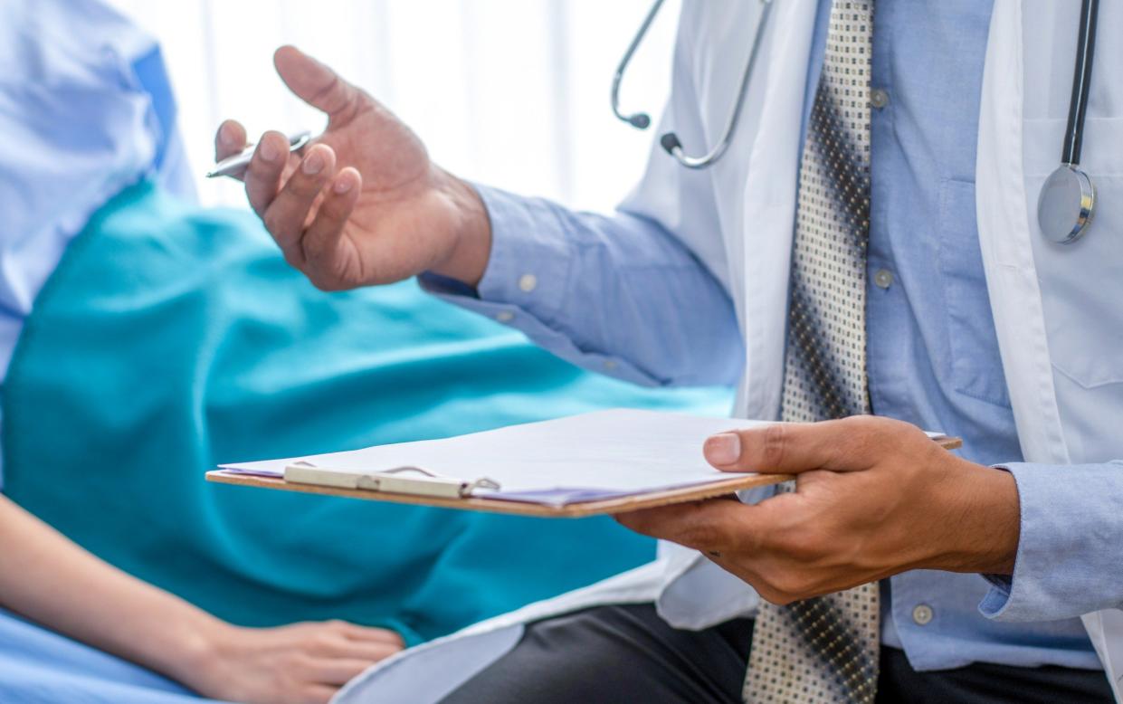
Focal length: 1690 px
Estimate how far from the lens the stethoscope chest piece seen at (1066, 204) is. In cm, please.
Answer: approximately 86.3 cm
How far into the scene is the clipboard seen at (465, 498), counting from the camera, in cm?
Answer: approximately 66.9 cm
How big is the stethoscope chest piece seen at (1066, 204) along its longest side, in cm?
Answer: approximately 4.1 cm
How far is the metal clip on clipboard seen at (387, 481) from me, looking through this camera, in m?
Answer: approximately 0.684 m
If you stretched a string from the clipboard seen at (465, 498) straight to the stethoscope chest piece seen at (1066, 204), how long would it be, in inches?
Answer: approximately 14.9 in
